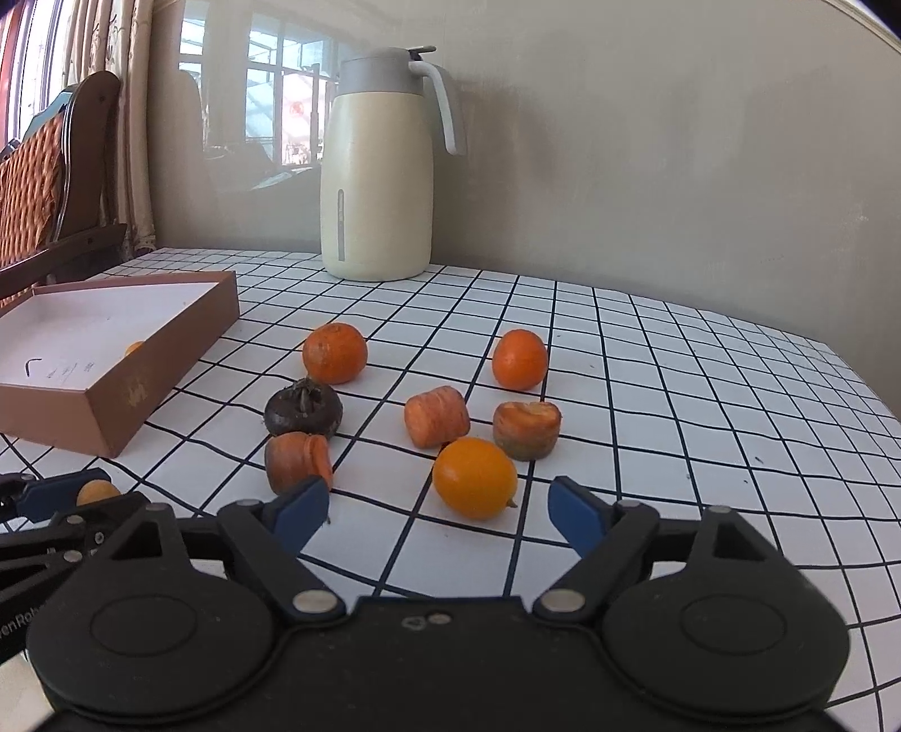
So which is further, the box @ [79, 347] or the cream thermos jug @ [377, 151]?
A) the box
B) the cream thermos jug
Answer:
B
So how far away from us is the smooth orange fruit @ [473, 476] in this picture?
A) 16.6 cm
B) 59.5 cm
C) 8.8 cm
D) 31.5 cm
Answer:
A
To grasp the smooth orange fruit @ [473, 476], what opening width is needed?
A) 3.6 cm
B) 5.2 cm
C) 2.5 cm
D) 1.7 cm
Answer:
A
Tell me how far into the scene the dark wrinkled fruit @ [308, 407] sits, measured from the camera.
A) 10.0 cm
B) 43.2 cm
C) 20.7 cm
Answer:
C
